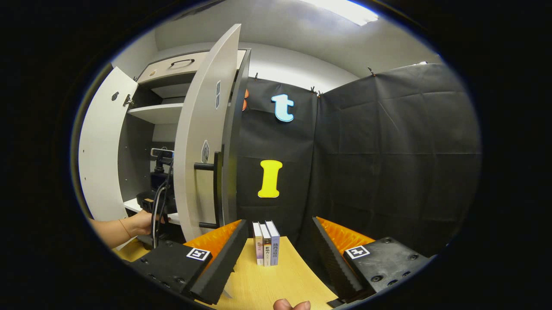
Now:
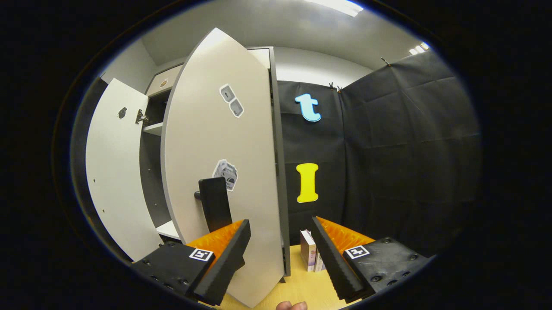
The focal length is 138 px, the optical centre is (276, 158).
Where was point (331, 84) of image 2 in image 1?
[312, 88]
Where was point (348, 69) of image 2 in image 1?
[335, 75]
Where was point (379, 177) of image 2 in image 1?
[341, 182]
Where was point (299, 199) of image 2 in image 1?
[259, 194]
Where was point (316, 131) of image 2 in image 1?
[287, 131]
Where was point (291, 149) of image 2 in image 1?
[257, 145]
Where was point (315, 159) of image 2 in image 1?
[280, 157]
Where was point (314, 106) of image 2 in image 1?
[289, 107]
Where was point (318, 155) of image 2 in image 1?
[284, 154]
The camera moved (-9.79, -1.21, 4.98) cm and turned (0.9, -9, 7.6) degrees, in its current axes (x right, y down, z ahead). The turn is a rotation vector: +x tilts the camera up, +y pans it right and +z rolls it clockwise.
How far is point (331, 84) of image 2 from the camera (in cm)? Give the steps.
Same point in image 1: (312, 88)
Lens distortion: too large to triangulate
Depth by eye ≈ 114.7 cm
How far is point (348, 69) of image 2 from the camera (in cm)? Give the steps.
Same point in image 1: (335, 75)
Lens distortion: too large to triangulate
Depth by eye ≈ 175.4 cm
